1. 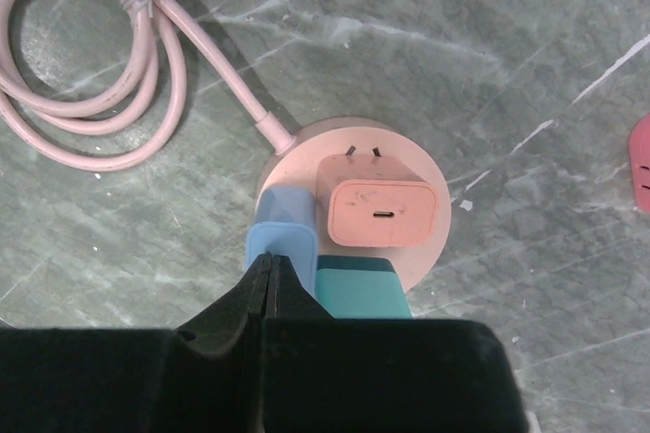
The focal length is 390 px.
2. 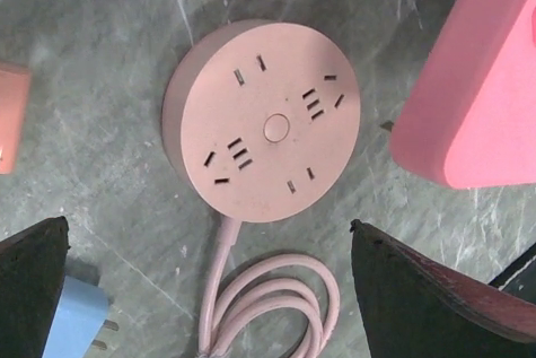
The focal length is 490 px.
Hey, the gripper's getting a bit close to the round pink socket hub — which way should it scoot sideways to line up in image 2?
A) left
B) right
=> B) right
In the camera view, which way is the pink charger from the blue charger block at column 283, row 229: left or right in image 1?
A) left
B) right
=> B) right
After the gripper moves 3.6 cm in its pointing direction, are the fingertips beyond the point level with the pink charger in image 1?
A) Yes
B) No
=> B) No
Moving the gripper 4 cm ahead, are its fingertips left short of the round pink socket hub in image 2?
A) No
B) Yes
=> B) Yes
